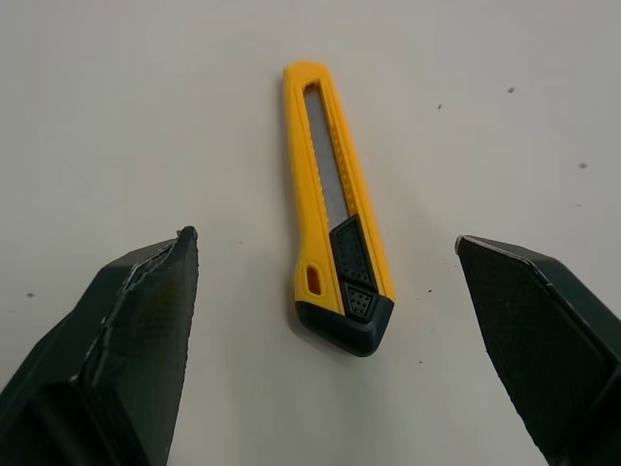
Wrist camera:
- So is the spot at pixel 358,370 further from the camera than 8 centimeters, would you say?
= Yes.
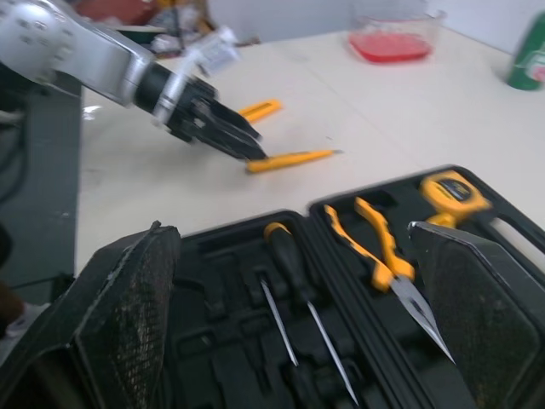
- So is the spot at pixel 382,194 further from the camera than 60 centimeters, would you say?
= No.
